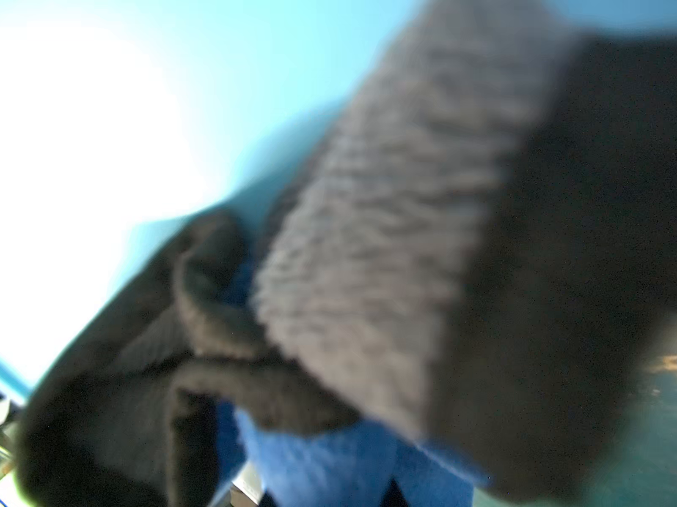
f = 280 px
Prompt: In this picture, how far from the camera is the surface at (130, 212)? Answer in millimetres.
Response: Approx. 73 mm.

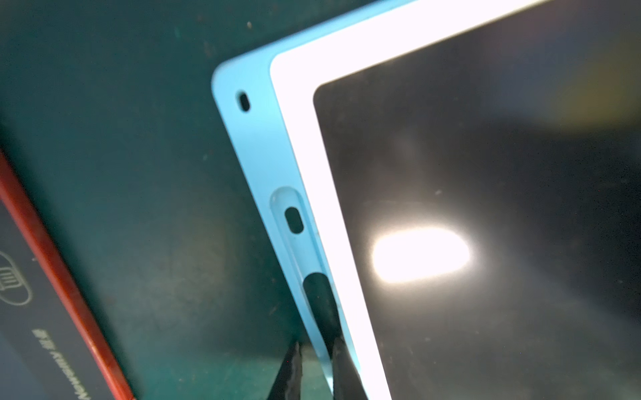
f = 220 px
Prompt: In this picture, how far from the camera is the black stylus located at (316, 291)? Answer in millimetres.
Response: Approx. 83 mm.

